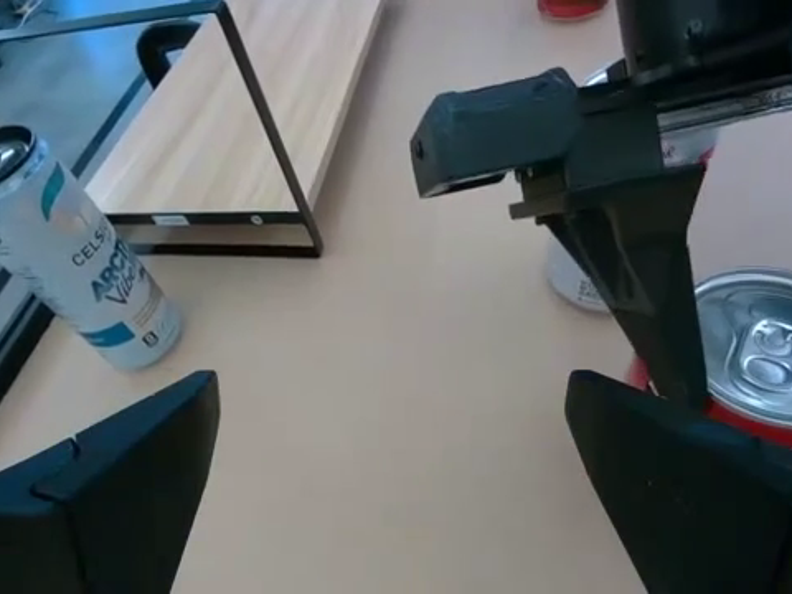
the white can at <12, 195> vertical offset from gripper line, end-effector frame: Up: 1.8 centimetres.
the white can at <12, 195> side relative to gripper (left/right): Left.
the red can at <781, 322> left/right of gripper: Right.
